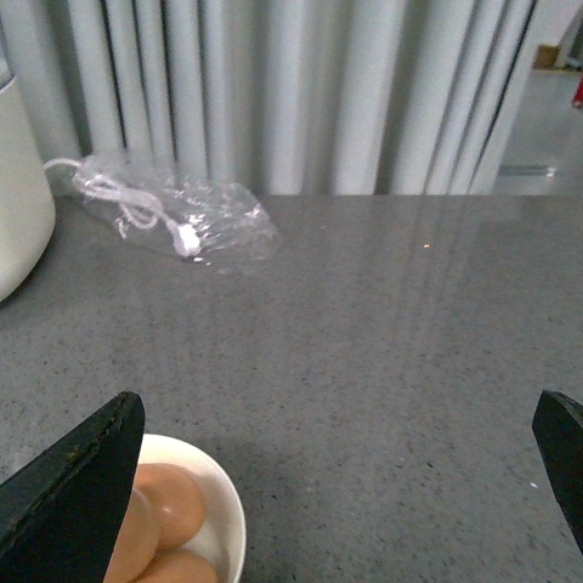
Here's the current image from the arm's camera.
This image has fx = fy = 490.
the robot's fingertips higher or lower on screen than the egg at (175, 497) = higher
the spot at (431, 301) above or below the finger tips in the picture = above
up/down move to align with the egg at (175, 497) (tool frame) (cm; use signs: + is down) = 14.2
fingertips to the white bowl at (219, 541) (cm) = 17.9
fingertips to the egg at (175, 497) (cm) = 17.9
